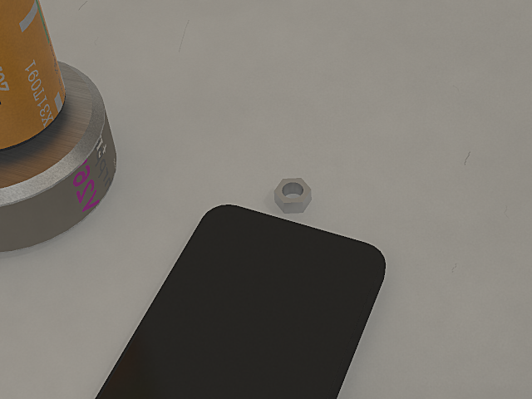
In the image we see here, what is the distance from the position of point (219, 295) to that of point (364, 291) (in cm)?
5.1

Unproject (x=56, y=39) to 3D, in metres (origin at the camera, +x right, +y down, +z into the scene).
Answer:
(-0.102, -0.078, 0.420)

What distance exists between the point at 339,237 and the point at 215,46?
13.6 cm

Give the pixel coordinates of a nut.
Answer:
(289, 189)

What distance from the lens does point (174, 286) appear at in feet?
1.01

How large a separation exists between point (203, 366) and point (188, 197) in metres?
0.08

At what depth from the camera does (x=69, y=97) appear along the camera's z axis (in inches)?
13.33

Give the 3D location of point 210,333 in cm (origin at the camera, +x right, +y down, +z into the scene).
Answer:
(-1.9, 4.6, 29.5)

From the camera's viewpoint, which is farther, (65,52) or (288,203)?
(65,52)

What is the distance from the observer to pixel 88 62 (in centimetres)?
40.7

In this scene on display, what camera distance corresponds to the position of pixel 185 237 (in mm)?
334

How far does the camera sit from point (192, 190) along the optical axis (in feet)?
1.15

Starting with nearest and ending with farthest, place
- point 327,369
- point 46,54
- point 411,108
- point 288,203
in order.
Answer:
point 327,369
point 46,54
point 288,203
point 411,108

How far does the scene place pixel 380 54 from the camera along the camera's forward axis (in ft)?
1.31

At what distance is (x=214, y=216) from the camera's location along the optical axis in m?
0.33

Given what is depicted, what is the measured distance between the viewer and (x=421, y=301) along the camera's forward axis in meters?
0.31

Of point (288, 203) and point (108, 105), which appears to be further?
point (108, 105)
